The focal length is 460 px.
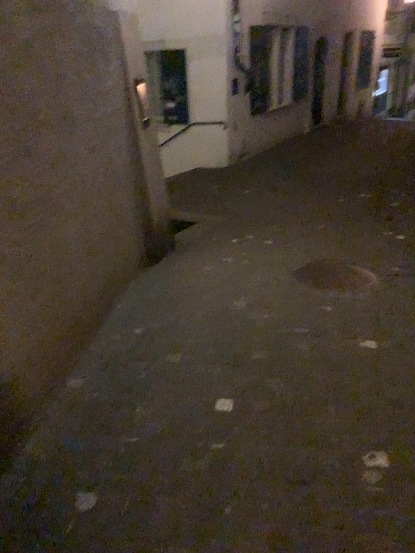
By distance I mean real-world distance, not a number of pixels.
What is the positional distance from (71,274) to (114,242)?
101cm

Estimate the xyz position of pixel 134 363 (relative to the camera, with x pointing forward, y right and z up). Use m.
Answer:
(2.72, -0.43, -0.55)

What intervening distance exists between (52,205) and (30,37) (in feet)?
2.60

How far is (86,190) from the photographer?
2.99 meters

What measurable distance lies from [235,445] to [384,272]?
9.41 feet

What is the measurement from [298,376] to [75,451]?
1243 millimetres

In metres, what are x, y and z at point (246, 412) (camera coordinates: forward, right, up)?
(2.26, 0.20, -0.70)

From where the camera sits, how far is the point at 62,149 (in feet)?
8.41

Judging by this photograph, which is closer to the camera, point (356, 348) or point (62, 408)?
point (62, 408)

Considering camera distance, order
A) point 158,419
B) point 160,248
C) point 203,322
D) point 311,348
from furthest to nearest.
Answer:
point 160,248 > point 203,322 > point 311,348 > point 158,419

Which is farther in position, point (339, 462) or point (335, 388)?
point (335, 388)

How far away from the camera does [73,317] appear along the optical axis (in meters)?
2.70

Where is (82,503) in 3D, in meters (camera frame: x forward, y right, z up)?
(1.72, -0.46, -0.87)

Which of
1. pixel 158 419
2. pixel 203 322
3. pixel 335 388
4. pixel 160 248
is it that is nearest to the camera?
pixel 158 419

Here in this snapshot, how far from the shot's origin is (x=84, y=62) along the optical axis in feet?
9.64

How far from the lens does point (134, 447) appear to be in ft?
6.64

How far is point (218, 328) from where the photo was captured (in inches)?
124

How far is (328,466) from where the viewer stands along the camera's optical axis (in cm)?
192

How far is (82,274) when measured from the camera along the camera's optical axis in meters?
2.88

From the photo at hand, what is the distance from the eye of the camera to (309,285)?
3.96m

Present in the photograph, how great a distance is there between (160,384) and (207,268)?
2049 millimetres

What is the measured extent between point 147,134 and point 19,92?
255 centimetres

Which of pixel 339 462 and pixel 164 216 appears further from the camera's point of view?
pixel 164 216
